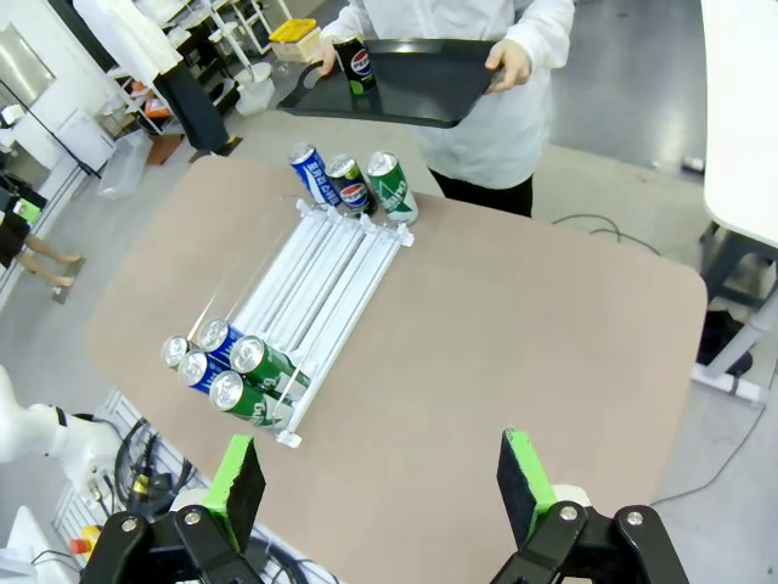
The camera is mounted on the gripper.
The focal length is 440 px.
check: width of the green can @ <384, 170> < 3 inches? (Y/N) Y.
